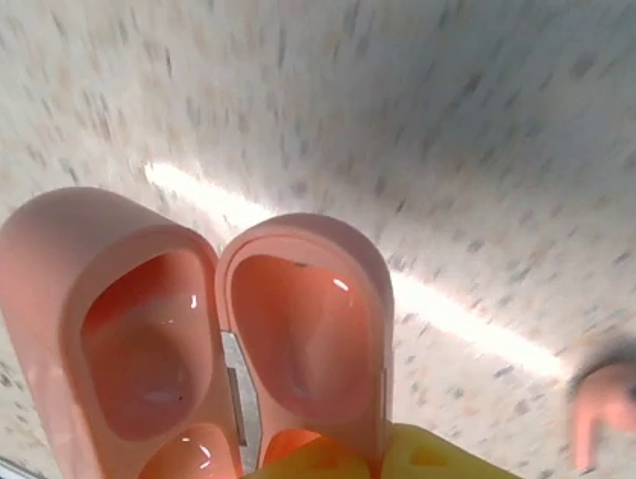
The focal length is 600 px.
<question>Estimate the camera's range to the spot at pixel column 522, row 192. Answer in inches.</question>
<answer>5.3 in.</answer>
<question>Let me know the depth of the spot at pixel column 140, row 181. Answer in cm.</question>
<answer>15.9 cm.</answer>
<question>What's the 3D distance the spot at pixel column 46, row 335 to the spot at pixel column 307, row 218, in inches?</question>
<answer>1.4 in.</answer>
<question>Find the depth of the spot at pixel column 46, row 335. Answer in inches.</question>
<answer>2.9 in.</answer>
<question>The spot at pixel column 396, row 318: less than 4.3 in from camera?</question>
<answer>No.</answer>
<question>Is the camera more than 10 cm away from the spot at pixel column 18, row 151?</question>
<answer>Yes.</answer>
